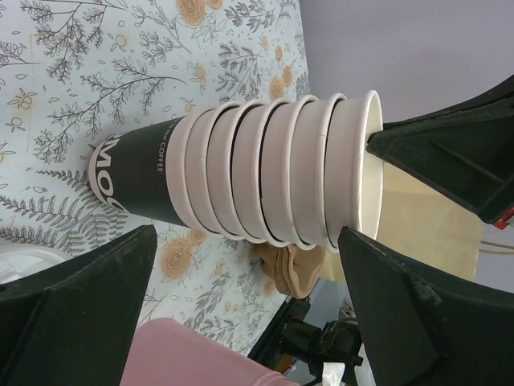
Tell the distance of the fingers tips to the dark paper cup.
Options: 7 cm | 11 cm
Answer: 11 cm
